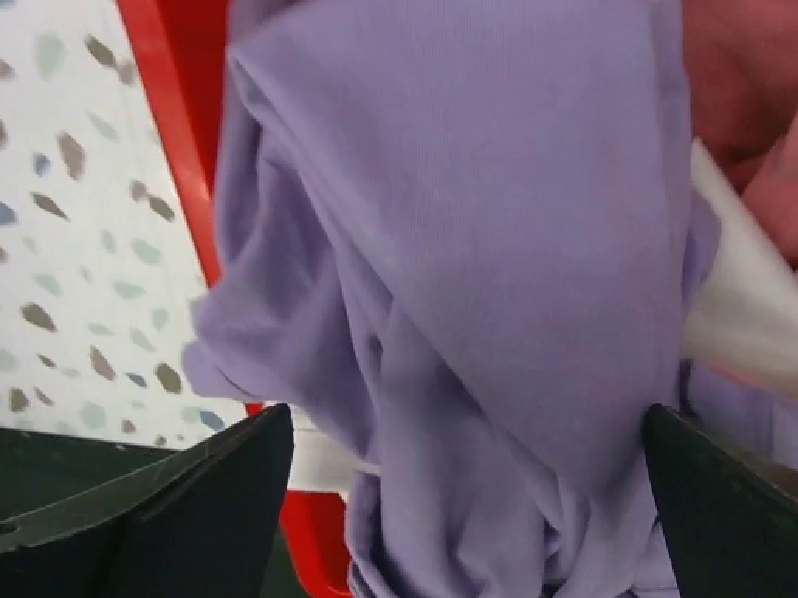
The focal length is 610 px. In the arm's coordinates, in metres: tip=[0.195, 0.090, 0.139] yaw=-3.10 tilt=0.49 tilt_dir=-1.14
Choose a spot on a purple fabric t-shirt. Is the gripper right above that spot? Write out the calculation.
Purple fabric t-shirt: pixel (468, 242)
Going straight down, the gripper lands at: (467, 412)
Offset right in the picture ≈ -0.001 m
Offset up in the picture ≈ 0.041 m
Picture right, in the arm's axes = (cos(yaw), sin(yaw)) = (cos(-3.10), sin(-3.10)) = (-0.999, -0.042)
Picture up, in the arm's axes = (-sin(yaw), cos(yaw)) = (0.042, -0.999)
Move = offset right × picture right + offset up × picture up = -0.001 × (-0.999, -0.042) + 0.041 × (0.042, -0.999) = (0.003, -0.041) m
New position = tip + move = (0.195, 0.090) + (0.003, -0.041) = (0.198, 0.049) m
Length of the move = √(0.003² + (-0.041)²) = 0.041 m
Lined up (within 0.02 m)? 0.041 ≥ 0.02, so no
